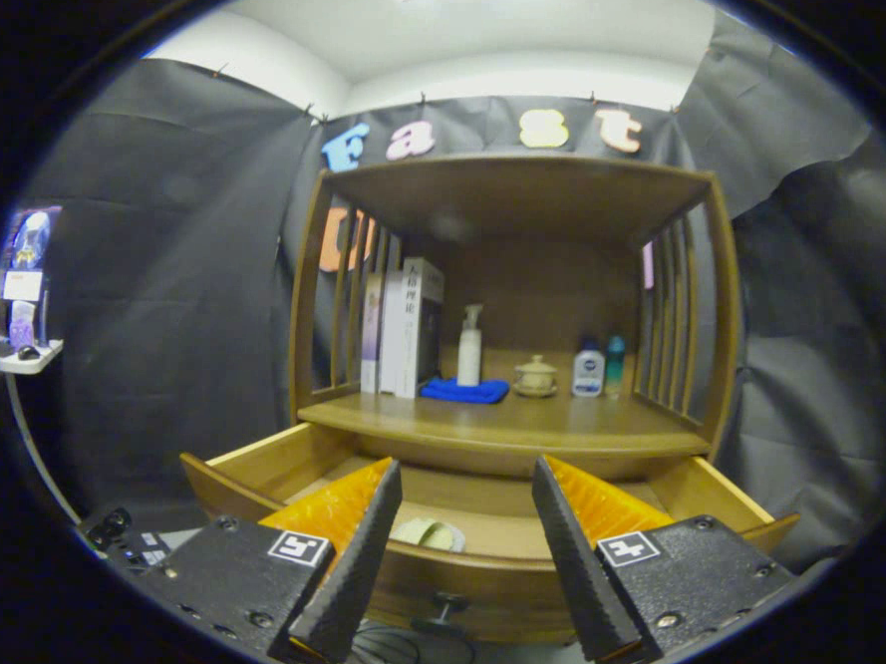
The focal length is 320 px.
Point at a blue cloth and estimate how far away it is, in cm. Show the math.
Location: (441, 388)
Endpoints: (422, 389), (506, 392)
Span in the image = √((506 − 422)² + (392 − 389)²) = 84 px
True span ≈ 14.5 cm
Depth = focal length × true span ÷ span in the image = 320 × 14.5 ÷ 84 = 55.2 cm
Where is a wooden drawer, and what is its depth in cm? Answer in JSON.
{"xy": [250, 481], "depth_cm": 24.3}
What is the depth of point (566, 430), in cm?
38.1
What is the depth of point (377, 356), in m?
0.540
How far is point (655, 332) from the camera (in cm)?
51.0
